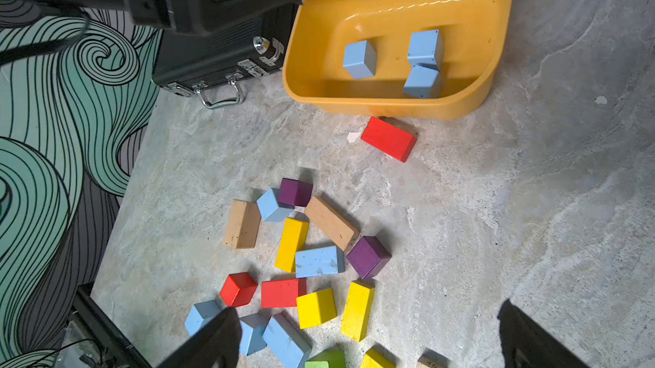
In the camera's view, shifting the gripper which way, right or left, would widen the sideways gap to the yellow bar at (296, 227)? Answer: Right
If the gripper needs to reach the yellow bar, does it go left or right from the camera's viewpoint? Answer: Left
